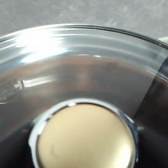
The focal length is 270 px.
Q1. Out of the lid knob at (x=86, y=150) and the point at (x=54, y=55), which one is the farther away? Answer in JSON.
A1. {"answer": "point at (x=54, y=55)"}

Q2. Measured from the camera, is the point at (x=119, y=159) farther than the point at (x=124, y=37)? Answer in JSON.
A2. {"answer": false}

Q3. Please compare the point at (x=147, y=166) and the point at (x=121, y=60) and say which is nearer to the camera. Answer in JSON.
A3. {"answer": "point at (x=147, y=166)"}

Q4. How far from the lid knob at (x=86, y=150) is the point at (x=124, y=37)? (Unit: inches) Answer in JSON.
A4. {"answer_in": 4}

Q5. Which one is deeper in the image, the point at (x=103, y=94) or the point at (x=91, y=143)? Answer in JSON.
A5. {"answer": "point at (x=103, y=94)"}

